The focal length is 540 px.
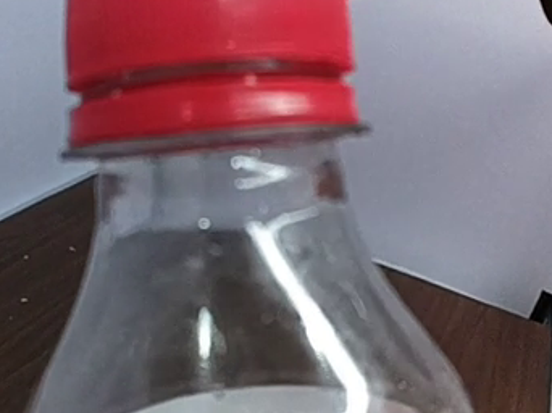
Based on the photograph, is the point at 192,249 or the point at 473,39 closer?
the point at 192,249

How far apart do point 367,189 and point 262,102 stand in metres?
0.700

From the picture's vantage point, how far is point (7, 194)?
693 mm

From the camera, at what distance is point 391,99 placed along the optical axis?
0.679 metres

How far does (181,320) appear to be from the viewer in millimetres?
51

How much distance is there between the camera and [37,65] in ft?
2.247

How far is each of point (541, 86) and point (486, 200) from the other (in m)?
0.166

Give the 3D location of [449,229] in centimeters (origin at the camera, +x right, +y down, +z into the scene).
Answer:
(23.4, 2.9, 70.7)

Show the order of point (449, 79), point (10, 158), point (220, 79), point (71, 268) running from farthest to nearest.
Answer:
1. point (10, 158)
2. point (449, 79)
3. point (71, 268)
4. point (220, 79)

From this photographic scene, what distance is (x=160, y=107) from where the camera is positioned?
0.151 ft

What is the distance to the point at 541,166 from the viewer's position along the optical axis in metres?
0.629

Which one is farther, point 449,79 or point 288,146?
point 449,79

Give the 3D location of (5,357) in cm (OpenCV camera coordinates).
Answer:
(-25.3, 13.8, 45.0)

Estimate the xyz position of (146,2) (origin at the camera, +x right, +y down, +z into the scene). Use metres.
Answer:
(-0.011, -0.018, 0.045)

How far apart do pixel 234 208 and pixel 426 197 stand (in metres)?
0.685

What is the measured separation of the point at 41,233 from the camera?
2.135ft

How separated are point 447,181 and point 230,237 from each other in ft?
2.211

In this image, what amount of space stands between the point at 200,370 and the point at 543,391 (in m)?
0.576

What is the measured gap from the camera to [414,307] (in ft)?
2.041

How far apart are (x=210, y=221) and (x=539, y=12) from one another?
0.648 m

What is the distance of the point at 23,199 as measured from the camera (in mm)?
725

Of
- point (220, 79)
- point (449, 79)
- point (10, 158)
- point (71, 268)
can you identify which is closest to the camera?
point (220, 79)

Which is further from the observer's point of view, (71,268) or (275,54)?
(71,268)
